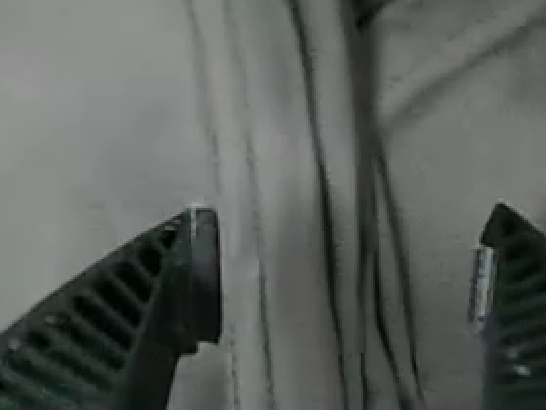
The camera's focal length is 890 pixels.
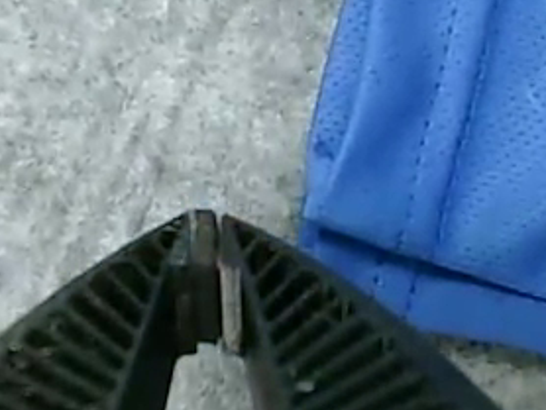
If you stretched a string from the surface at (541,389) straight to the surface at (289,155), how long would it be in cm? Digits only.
5.3
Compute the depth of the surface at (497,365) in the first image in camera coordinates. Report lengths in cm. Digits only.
9.8
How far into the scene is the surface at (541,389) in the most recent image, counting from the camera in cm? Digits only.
14.4
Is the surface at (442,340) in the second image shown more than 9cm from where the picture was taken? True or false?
True.
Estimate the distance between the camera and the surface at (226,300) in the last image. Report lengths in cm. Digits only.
11.9
